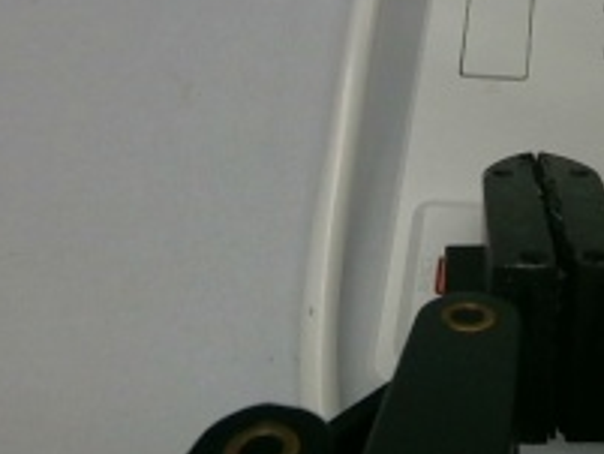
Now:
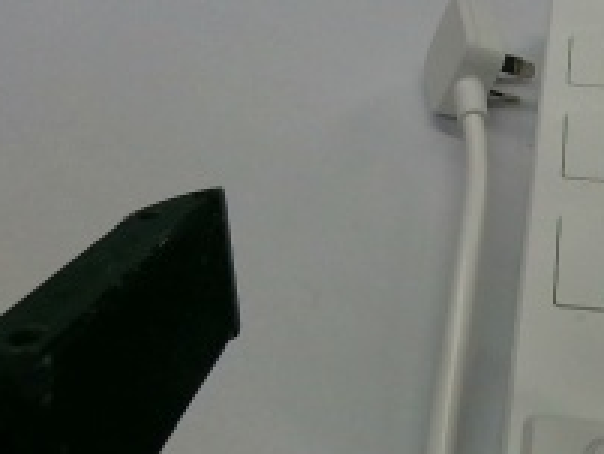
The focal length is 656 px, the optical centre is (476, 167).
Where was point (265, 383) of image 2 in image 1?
[127, 187]
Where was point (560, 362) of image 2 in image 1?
[463, 140]
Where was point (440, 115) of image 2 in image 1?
out of view
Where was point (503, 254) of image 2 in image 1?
[414, 32]
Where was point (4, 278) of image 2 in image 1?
out of view
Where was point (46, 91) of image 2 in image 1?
out of view
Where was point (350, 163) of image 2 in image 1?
out of view
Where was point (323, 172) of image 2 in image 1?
out of view
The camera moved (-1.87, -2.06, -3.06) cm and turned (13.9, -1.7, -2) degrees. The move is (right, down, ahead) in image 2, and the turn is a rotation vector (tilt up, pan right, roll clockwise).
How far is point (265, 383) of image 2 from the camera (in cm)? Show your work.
Same point in image 1: (127, 187)
Lens distortion: small
Without the rotation = (127, 187) rotated by (-13.9, 1.7, 2) degrees = (137, 337)
Parallax in x = 137 - 265 = -128 px
Pixels from centre = 137 - 476 = -339 px
Depth = (focal length · move right - pixels from centre · move ahead) / parallax = (656 · (-1.87) - (-339) · (-3.06)) / (-128) = (-1226.72 - 1037.34) / (-128) = -2264.06 / (-128) = 17.7 cm
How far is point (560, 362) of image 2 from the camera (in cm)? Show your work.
Same point in image 1: (463, 140)
Lens distortion: small
Without the rotation = (463, 140) rotated by (-13.9, 1.7, 2) degrees = (481, 301)
Parallax in x = 481 - 560 = -79 px
Pixels from centre = 481 - 476 = 5 px
Depth = (focal length · move right - pixels from centre · move ahead) / parallax = (656 · (-1.87) - 5 · (-3.06)) / (-79) = (-1226.72 - (-15.3)) / (-79) = -1211.42 / (-79) = 15.3 cm
